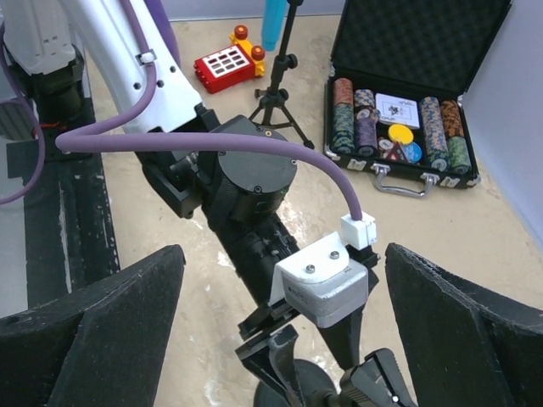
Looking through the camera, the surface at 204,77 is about 693 mm away.
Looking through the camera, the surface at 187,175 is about 316 mm away.
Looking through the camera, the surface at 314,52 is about 824 mm away.
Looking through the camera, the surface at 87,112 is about 630 mm away.
